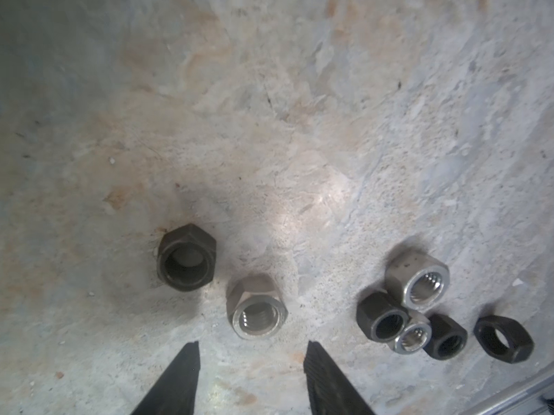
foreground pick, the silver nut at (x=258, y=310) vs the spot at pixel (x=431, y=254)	The silver nut at (x=258, y=310).
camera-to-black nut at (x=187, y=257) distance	8.6 cm.
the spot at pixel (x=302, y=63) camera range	8.3 cm.
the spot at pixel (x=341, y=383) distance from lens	6.8 cm.
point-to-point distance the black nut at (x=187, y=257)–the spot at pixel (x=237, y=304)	2.9 cm.
